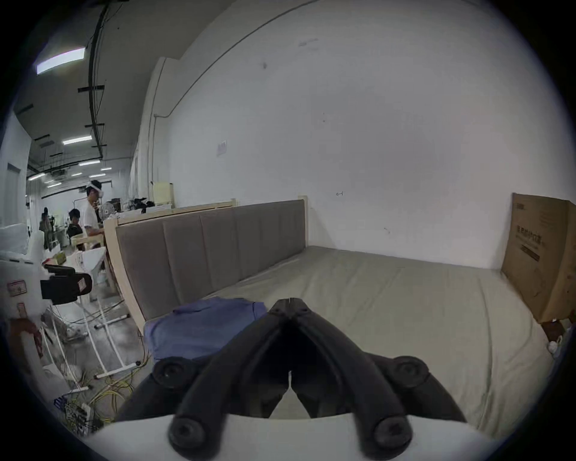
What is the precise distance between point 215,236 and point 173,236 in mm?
186

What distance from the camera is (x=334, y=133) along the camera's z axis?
1.04m

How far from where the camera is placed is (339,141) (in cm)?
103.8

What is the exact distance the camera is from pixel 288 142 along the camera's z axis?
1261mm

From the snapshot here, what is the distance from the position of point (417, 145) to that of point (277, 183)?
1096 mm

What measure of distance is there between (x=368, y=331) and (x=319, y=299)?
237 mm

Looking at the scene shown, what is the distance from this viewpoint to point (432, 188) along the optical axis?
2.453 feet

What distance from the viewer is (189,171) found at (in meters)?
2.36

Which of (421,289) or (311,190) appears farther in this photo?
(311,190)

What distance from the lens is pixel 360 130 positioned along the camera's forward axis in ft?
3.06

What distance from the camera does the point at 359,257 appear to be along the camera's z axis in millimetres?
1011

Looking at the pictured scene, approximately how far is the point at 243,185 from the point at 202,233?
1136 mm

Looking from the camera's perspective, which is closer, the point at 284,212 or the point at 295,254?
the point at 284,212

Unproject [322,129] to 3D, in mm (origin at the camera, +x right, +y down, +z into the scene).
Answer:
(252, -737, 1080)

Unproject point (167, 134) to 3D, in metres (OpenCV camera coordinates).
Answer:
(-2.737, -2.193, 2.845)

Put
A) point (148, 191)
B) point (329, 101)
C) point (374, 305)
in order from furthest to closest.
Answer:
point (148, 191) → point (329, 101) → point (374, 305)

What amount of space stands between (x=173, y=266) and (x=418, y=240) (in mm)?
1281

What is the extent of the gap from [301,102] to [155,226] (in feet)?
4.33

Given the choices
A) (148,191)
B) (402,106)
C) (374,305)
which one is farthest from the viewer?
(148,191)

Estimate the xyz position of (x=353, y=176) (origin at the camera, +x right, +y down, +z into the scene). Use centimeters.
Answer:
(43.6, -36.1, 104.0)

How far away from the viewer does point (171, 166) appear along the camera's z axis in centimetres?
283.8

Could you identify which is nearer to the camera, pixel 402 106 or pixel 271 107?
pixel 402 106

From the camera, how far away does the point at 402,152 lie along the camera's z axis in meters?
0.81
